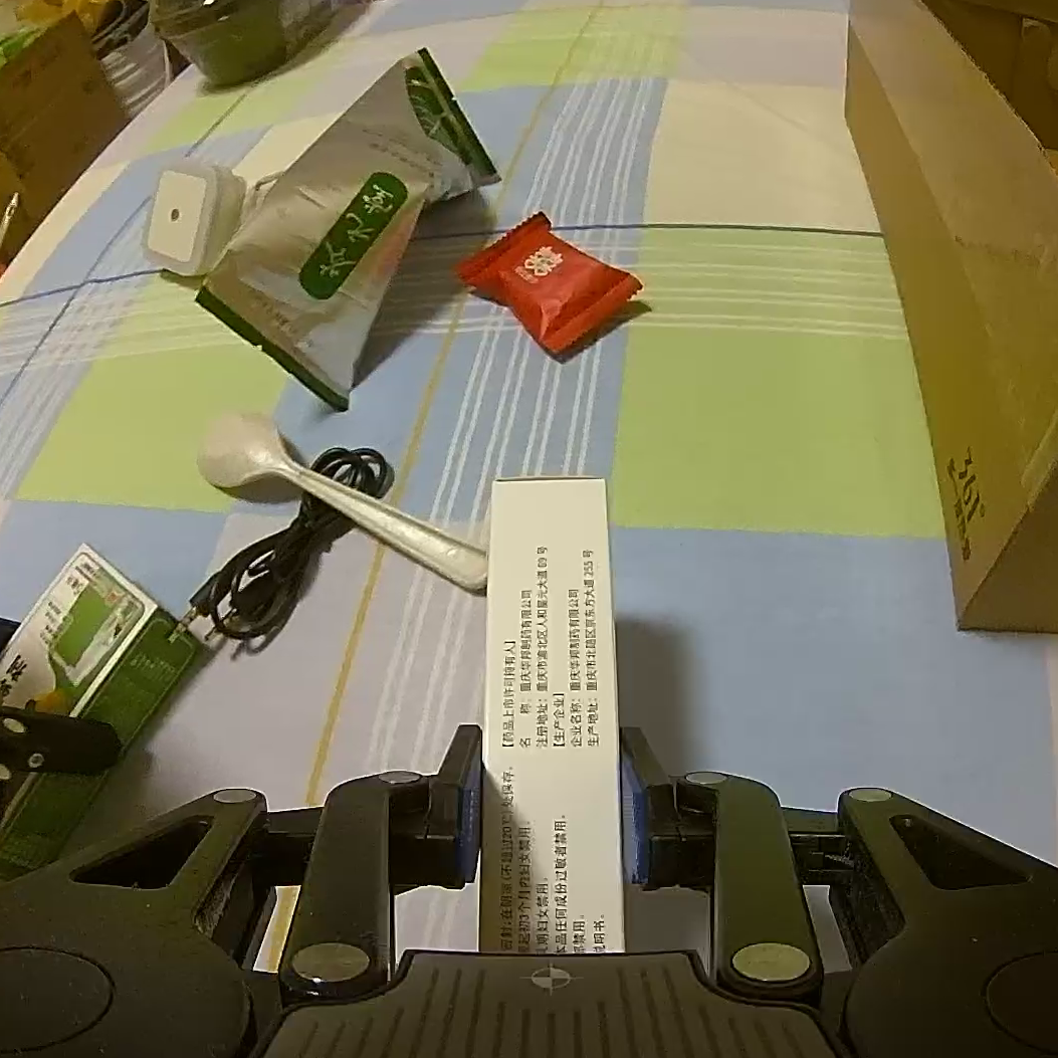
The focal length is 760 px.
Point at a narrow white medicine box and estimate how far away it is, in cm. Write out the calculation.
Location: (552, 655)
Edges: (483, 715), (618, 715)
Span in the image = 618 - 483 = 135 px
Actual span ≈ 2.4 cm
Distance = focal length × actual span / span in the image = 760 × 2.4 / 135 = 13.5 cm
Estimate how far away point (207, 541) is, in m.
0.273
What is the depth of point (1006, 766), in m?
0.186
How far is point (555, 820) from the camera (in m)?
0.122
